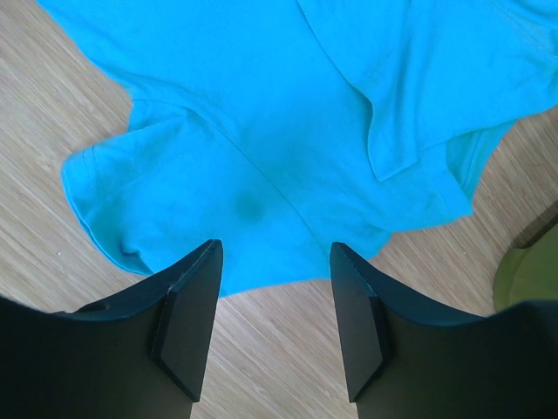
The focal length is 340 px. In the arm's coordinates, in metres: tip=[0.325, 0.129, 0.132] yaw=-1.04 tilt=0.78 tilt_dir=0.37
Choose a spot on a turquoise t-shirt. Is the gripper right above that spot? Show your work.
Turquoise t-shirt: at (297, 127)
Going straight down, the gripper lands at: (253, 217)
Offset right in the image ≈ 0.033 m
Offset up in the image ≈ 0.068 m
Image right, in the arm's axes = (cos(yaw), sin(yaw)) = (cos(-1.04), sin(-1.04)) = (0.506, -0.862)
Image up, in the arm's axes = (-sin(yaw), cos(yaw)) = (0.862, 0.506)
Move = offset right · image right + offset up · image up = 0.033 · (0.506, -0.862) + 0.068 · (0.862, 0.506) = (0.075, 0.006) m
Target = tip + move = (0.325, 0.129) + (0.075, 0.006) = (0.400, 0.135) m
Distance to move = √(0.075² + 0.006²) = 0.075 m
Lined up (within 0.02 m)? 0.075 ≥ 0.02, so no
